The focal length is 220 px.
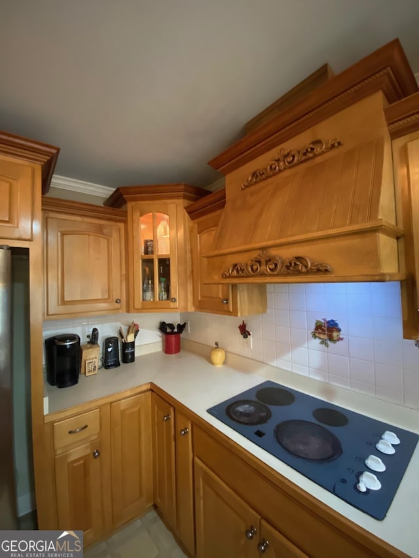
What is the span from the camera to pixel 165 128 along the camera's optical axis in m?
1.20

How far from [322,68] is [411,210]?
0.70 m

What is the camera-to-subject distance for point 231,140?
52.4 inches

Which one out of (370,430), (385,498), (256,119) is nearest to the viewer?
(385,498)

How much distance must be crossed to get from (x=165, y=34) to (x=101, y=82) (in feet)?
1.12

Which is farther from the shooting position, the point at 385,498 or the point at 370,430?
the point at 370,430

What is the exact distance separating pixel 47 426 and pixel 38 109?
5.07 feet

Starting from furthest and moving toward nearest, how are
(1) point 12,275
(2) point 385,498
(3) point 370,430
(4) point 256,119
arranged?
(1) point 12,275 > (4) point 256,119 > (3) point 370,430 > (2) point 385,498

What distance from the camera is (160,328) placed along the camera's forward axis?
2.08 metres

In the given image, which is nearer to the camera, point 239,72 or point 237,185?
point 239,72

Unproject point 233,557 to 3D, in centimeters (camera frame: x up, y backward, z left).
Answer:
(-115, -92, -10)

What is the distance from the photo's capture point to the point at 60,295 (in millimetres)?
1404

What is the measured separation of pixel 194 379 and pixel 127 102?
156cm

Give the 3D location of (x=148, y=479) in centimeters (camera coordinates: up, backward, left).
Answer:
(-129, -143, 39)

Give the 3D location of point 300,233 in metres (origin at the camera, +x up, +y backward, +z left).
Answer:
(0.16, -0.78, -0.32)

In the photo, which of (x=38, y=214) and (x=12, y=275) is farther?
(x=12, y=275)

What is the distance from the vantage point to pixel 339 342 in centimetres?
112

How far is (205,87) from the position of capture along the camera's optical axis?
0.97m

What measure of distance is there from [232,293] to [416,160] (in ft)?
2.98

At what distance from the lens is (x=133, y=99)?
3.31ft

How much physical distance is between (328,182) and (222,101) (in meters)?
0.66

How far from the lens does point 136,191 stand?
62.8 inches

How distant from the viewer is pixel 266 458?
0.81 metres
